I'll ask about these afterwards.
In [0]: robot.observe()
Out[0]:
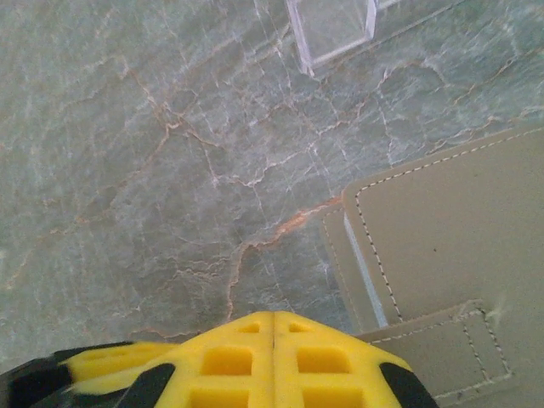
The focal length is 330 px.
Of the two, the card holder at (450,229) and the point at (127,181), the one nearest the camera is the card holder at (450,229).
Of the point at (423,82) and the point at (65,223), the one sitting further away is the point at (65,223).
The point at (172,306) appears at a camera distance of 206 millimeters.
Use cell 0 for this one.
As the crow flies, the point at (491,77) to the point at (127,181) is 217 millimeters.
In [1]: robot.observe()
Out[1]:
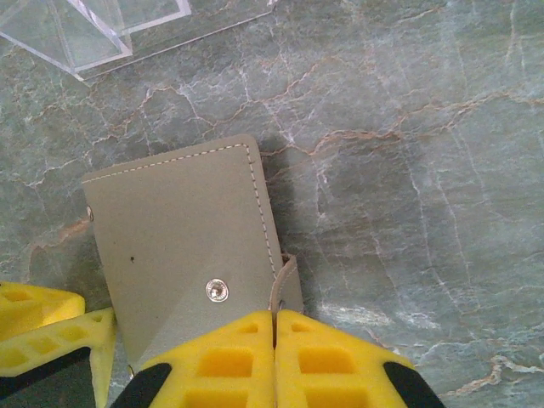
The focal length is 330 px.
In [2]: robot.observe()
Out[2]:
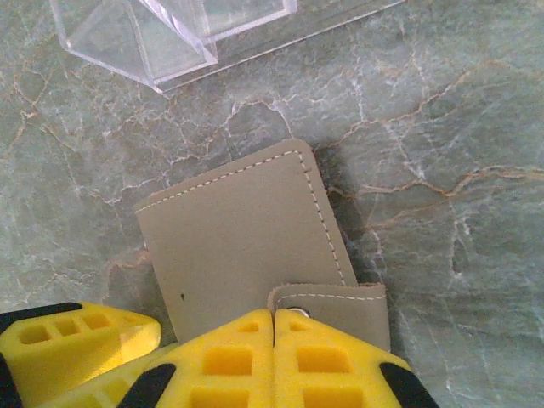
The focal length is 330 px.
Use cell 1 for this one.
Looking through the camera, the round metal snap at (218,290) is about 117 millimeters away.
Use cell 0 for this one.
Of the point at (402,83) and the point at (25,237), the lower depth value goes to the point at (402,83).
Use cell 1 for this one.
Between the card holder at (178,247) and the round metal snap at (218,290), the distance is 21 millimeters.
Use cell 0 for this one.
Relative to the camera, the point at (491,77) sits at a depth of 119 millimeters.
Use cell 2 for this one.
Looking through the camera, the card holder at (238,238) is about 104 millimeters away.
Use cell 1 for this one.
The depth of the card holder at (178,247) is 120 millimeters.
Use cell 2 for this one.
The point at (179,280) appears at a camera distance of 120 millimeters.
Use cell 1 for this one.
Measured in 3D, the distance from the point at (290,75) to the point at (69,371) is 130 millimeters.
